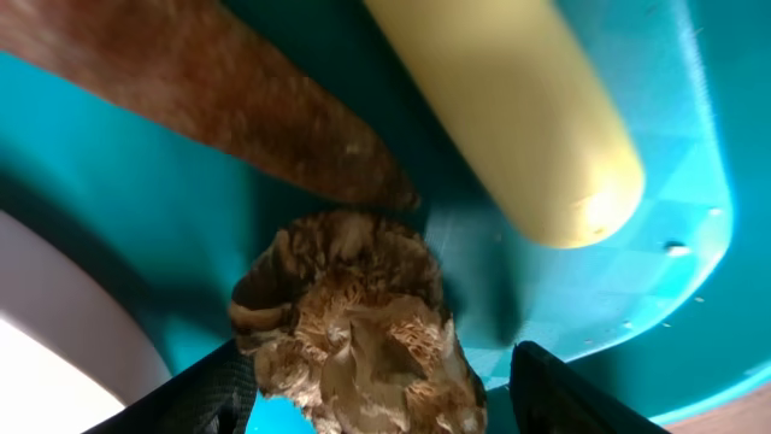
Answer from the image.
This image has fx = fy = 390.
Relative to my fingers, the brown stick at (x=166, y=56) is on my left.
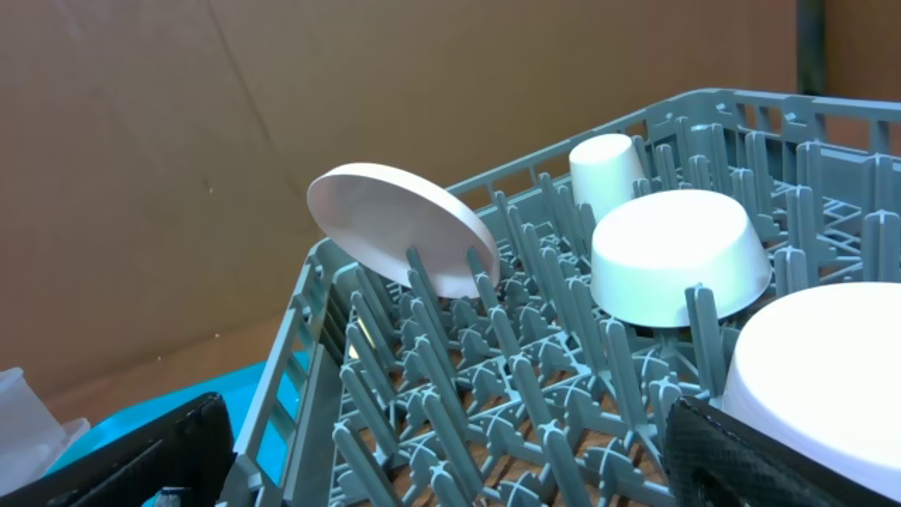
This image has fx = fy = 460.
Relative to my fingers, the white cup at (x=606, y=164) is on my right.
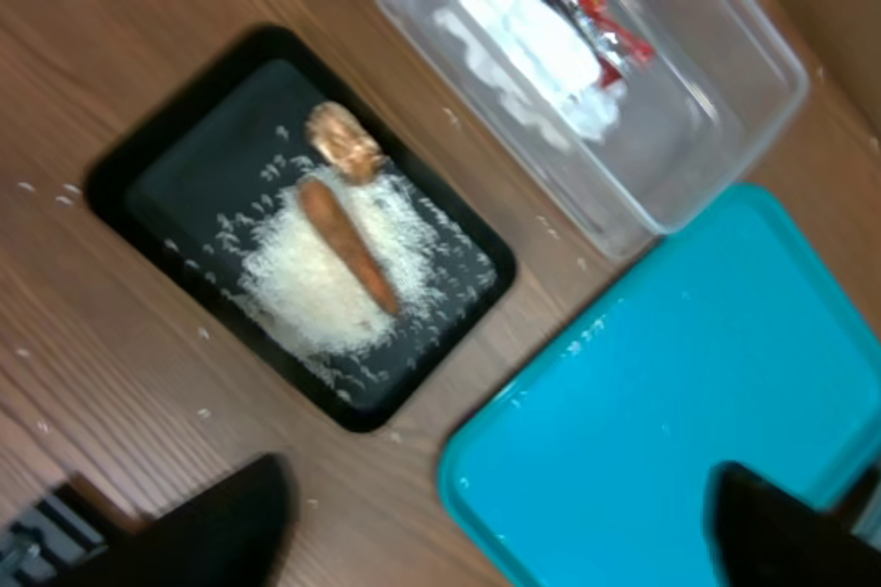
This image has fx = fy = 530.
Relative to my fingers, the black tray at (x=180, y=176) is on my left.
